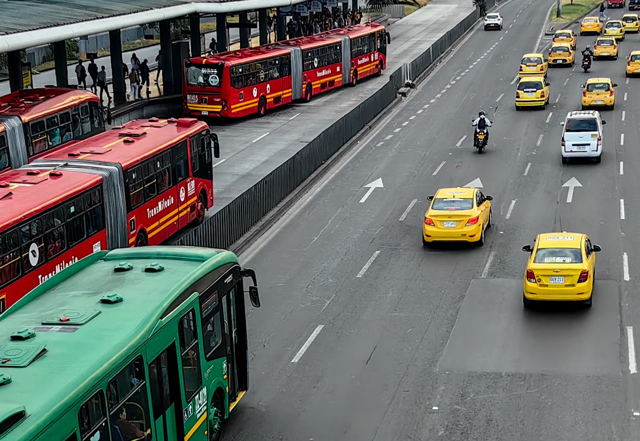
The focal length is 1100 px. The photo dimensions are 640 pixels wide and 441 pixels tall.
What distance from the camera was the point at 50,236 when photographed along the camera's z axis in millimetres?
22072

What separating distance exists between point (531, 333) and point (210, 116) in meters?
31.4

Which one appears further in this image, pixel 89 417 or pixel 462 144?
pixel 462 144

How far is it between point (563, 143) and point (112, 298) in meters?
29.8

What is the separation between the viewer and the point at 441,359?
68.6ft

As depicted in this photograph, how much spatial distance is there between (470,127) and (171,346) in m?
36.6

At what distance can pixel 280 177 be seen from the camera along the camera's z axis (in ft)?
116

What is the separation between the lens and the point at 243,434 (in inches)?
690

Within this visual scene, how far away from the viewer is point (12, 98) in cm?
3499

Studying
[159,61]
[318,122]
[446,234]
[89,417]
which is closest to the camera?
[89,417]

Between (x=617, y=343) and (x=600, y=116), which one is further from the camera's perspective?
(x=600, y=116)

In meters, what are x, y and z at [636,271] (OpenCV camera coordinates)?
(7.60, 1.25, 26.88)

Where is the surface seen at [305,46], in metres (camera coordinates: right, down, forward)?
(-0.81, -8.96, 57.68)

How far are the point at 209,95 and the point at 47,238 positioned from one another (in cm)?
2979

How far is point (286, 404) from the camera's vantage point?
18.7 m

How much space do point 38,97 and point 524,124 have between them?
23.9 m

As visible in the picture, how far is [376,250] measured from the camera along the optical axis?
29.5 meters

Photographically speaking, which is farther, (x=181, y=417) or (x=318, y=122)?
(x=318, y=122)

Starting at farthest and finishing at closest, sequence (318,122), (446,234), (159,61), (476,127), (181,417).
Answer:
(159,61) > (318,122) > (476,127) > (446,234) > (181,417)

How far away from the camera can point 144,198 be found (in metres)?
27.0

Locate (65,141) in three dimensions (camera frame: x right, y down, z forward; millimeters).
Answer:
(-8121, -2518, 34931)

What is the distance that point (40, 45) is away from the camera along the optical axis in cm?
3388

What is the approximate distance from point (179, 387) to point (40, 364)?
9.89ft
